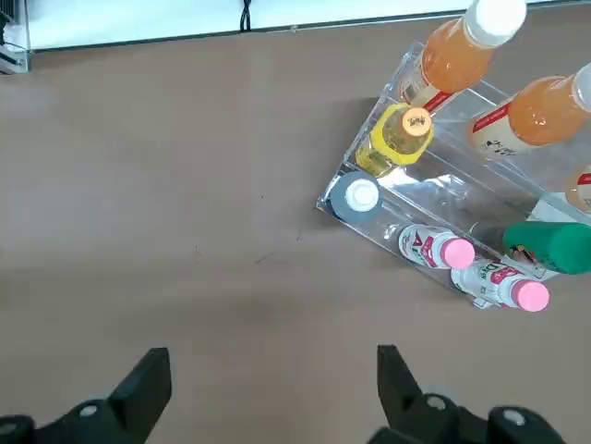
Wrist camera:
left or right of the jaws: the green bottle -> right
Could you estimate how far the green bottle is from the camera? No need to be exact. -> 433 mm
